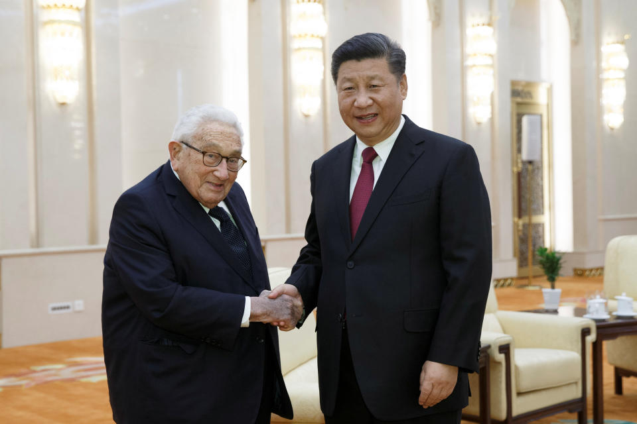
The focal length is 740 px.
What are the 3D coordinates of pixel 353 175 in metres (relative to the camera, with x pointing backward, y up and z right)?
(-2.29, 0.11, 0.11)

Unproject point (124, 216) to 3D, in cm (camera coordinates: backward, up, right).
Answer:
(-214, -1, -57)

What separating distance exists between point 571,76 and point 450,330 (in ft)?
37.0

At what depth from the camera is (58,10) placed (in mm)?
6988

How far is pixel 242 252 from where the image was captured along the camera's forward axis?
2332 mm

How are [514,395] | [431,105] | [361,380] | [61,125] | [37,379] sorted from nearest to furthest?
1. [361,380]
2. [514,395]
3. [37,379]
4. [61,125]
5. [431,105]

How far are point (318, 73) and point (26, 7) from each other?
3412 millimetres

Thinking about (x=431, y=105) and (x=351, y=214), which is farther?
(x=431, y=105)

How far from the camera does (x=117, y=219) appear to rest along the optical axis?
2162mm

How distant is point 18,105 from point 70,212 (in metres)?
1.11

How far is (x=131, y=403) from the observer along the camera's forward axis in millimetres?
2135

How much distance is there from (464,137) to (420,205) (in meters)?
8.81

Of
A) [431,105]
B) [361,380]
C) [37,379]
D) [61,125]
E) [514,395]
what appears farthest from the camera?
[431,105]

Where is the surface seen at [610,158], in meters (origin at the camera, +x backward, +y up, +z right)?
(-12.45, 0.90, 4.94)

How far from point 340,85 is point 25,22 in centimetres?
570

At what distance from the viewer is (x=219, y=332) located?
6.92 feet

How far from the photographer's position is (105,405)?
182 inches

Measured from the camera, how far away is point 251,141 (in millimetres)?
8750

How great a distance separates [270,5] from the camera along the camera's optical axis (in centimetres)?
865

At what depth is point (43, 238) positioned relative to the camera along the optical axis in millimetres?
7051

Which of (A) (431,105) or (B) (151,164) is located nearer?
(B) (151,164)

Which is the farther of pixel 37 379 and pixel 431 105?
pixel 431 105

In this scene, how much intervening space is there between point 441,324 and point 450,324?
0.08ft
